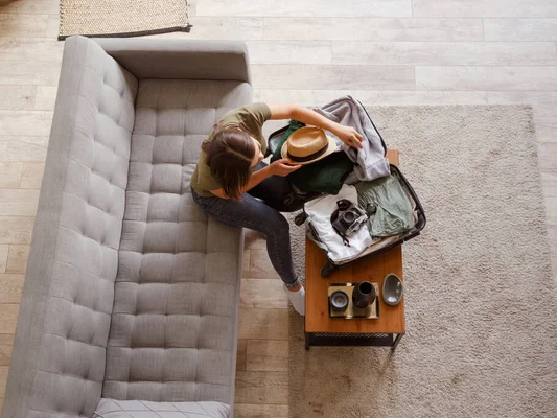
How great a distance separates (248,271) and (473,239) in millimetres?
1154

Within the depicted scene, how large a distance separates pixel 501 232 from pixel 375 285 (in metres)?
0.93

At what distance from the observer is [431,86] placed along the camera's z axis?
3101 millimetres

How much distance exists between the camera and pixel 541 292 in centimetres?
270

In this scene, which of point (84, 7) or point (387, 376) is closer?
point (387, 376)

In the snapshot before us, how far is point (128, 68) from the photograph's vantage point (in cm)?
259

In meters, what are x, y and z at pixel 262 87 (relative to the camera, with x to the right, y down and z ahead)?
(-0.09, -0.69, 3.12)

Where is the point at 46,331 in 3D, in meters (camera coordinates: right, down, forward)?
(-0.82, 0.43, 1.95)

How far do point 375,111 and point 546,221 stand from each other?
3.45 ft

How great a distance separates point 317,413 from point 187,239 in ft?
3.31

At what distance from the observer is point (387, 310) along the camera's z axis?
2238mm

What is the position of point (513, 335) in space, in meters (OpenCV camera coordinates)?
(1.13, 0.61, 2.63)

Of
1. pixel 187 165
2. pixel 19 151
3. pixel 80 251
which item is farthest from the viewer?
pixel 19 151

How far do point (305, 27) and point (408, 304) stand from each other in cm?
169

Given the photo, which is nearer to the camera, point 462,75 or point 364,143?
point 364,143

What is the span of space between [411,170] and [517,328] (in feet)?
3.08

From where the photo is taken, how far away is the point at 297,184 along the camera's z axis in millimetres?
2339

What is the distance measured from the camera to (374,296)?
7.13 ft

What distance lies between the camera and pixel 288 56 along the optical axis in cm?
318

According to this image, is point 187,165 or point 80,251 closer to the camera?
point 80,251

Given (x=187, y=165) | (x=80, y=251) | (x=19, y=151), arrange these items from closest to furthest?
(x=80, y=251), (x=187, y=165), (x=19, y=151)

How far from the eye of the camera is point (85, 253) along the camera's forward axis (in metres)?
2.15

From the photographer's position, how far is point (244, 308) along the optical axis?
108 inches
